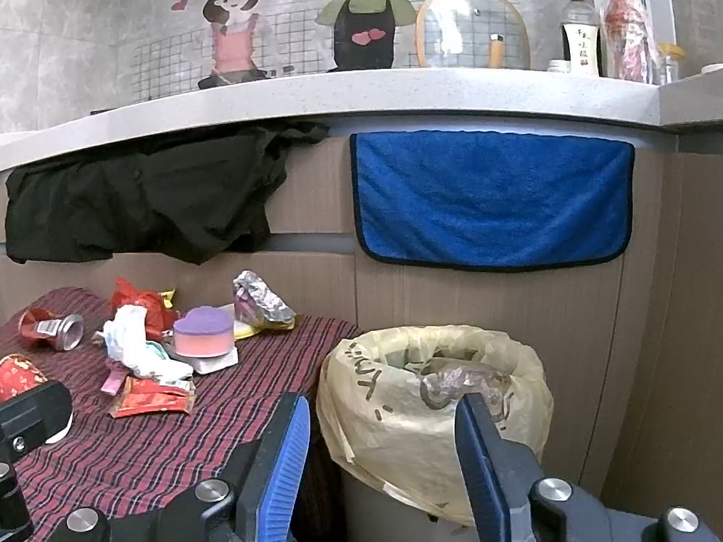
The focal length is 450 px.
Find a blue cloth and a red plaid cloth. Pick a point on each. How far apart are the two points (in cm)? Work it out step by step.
Blue cloth: at (506, 202), depth ≈ 53.1 cm
Red plaid cloth: at (131, 464), depth ≈ 31.6 cm
Gap in the image plane ≈ 44.8 cm
Depth gap = 53.1 - 31.6 = 21.5 cm
Total distance = sqrt(gap in the image plane^2 + depth gap^2) = sqrt(44.8^2 + 21.5^2) = 49.7 cm
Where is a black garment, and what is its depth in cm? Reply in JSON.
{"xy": [188, 198], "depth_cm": 57.4}
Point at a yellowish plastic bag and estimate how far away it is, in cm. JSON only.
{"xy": [381, 431], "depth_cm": 39.6}
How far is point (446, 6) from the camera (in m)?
0.87
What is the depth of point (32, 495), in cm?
25.1
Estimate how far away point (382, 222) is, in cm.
56.4
